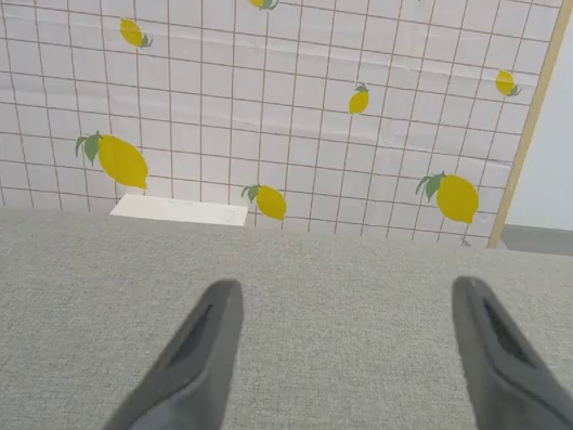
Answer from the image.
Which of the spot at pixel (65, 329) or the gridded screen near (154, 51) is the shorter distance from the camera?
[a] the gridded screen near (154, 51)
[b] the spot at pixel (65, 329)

b

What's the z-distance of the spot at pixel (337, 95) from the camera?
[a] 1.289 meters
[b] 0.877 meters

b

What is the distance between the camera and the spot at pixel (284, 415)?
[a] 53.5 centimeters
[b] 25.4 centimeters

b

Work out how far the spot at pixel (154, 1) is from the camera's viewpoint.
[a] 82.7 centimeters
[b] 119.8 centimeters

a

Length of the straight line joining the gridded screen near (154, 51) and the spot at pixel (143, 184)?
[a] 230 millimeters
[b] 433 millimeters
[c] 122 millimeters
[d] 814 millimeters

a

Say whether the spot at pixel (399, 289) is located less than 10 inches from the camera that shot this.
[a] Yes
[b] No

b

